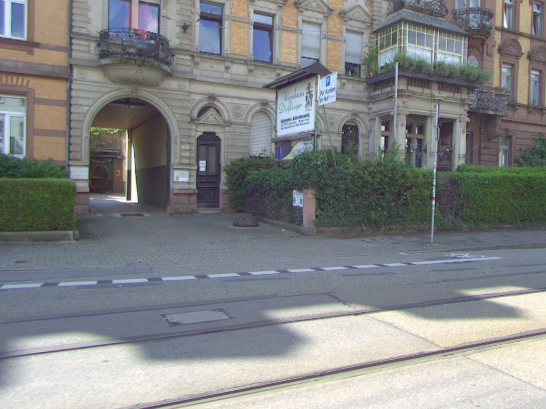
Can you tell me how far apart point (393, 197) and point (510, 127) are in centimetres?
1494

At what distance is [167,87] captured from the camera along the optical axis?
662 inches

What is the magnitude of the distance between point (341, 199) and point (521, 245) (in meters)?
4.94

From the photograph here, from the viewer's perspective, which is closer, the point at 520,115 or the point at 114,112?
the point at 114,112

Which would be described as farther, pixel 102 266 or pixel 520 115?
pixel 520 115

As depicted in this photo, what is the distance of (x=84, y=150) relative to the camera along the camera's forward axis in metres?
15.8

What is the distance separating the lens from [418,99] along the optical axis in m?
19.7

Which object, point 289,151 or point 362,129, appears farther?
point 362,129

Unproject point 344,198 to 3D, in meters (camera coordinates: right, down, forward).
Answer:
(2.08, -0.17, 13.39)

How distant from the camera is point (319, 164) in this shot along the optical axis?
1257 cm

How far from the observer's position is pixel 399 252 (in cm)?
1024

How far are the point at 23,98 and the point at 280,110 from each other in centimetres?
826

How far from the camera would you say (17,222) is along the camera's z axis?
10207mm

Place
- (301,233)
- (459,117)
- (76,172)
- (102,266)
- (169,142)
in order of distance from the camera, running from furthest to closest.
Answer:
(459,117)
(169,142)
(76,172)
(301,233)
(102,266)

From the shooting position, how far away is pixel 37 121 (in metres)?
15.3

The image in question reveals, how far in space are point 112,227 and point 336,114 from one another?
11.2 m

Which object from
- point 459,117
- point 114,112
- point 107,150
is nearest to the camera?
point 459,117

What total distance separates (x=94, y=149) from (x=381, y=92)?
32.1 meters

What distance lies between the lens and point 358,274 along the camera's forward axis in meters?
7.47

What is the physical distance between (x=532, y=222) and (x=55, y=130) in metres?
17.2

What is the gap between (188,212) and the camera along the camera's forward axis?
16.8 metres

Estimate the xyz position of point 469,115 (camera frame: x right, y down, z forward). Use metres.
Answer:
(9.93, -4.34, 22.96)

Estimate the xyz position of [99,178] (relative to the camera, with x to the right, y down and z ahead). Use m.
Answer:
(-15.50, -2.28, 41.87)
